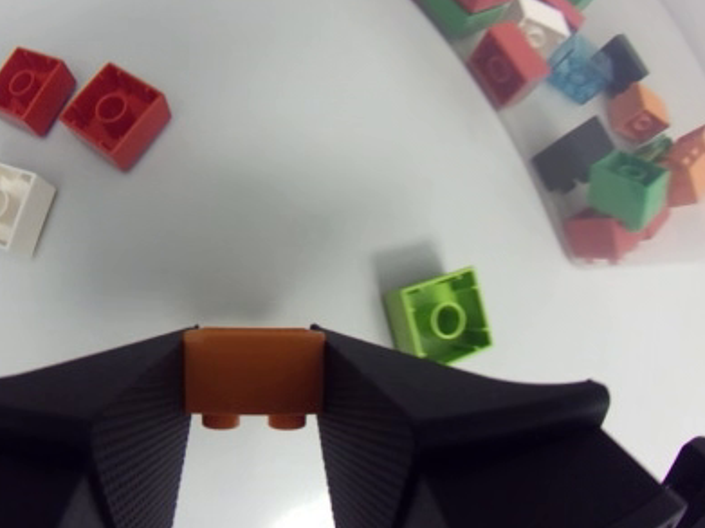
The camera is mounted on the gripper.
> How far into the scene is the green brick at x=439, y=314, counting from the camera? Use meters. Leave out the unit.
0.154
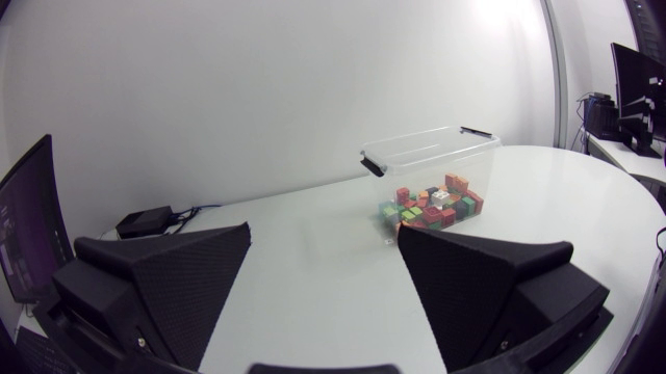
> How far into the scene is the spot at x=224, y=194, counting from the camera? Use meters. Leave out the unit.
0.797
